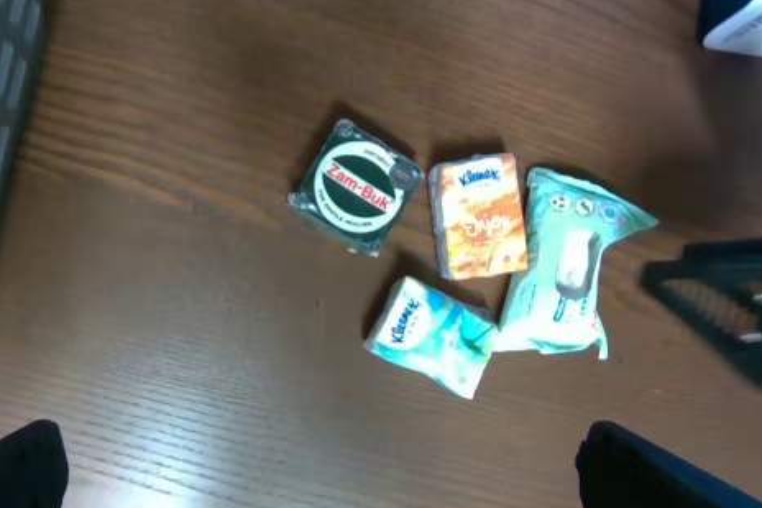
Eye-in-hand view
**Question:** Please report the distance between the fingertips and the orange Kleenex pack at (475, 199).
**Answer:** 26.4 centimeters

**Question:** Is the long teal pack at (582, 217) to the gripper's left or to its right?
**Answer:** right

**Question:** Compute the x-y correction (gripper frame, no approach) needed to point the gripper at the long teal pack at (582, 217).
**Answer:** 16.7 centimeters to the right / 4.8 centimeters down

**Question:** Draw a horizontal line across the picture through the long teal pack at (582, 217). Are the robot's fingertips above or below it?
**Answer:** below

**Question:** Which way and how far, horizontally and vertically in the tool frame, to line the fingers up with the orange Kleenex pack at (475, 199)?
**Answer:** 9.7 centimeters to the right / 3.6 centimeters down

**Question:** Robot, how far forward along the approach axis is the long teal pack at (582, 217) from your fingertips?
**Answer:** 24.4 centimeters

